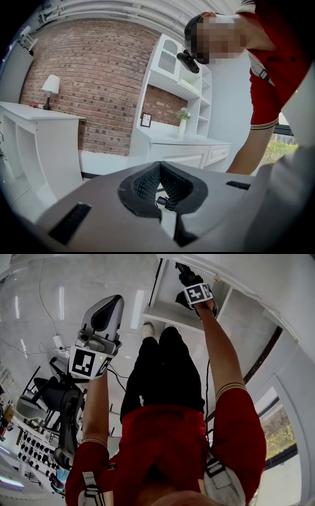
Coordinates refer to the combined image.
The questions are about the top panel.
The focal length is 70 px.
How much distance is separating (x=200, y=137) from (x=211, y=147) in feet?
1.177

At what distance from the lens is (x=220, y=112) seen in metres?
1.047

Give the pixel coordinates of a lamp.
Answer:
(51, 87)

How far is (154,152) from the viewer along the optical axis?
243mm

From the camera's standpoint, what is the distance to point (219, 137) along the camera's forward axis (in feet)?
3.313

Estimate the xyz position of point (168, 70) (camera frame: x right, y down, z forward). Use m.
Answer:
(0.104, -0.528, 0.601)

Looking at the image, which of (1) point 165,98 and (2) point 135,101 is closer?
(2) point 135,101

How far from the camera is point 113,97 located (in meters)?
0.698

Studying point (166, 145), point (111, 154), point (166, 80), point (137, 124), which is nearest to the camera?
point (166, 145)

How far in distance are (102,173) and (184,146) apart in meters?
0.996

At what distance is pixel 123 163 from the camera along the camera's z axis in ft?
2.599

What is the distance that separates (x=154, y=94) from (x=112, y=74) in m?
0.551

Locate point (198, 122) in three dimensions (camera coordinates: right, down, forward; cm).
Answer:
(64.9, -5.8, 108.7)

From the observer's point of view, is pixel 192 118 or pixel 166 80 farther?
pixel 192 118

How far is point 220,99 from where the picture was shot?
3.463 ft

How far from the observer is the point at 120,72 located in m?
0.689

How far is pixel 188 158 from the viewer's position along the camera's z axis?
31.7 cm

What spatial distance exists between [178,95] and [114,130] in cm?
90.7

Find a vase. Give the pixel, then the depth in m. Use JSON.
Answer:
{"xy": [183, 121], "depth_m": 0.864}

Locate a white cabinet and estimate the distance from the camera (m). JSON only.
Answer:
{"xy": [197, 153], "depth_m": 0.337}
